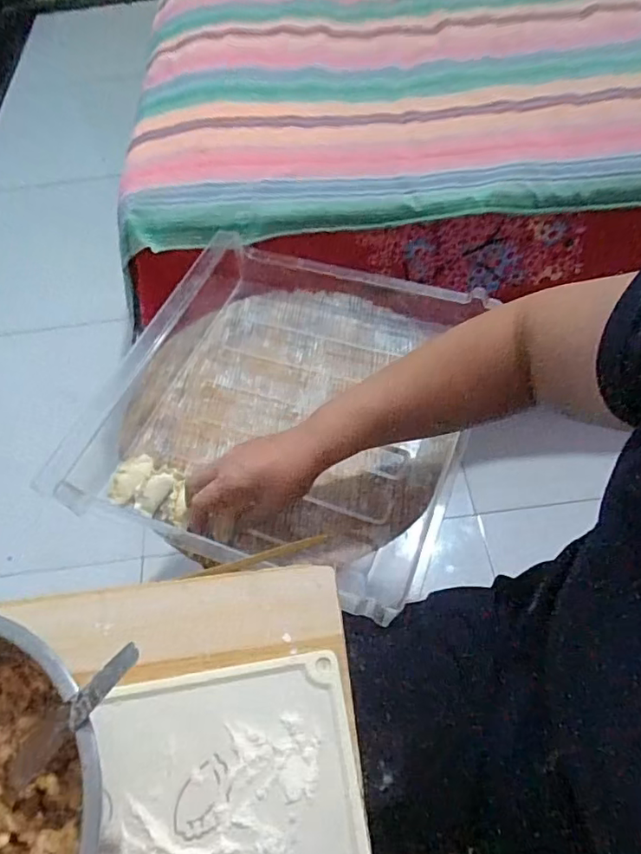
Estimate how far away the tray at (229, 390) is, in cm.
58.9
